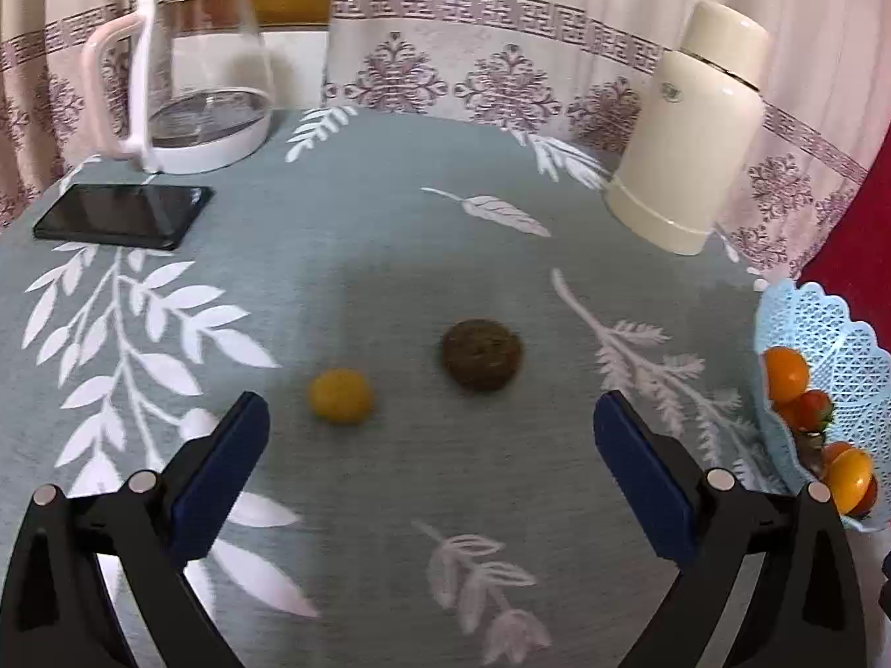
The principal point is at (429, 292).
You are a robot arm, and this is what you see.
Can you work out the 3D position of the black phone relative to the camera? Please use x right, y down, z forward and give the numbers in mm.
(-229, -44, 240)
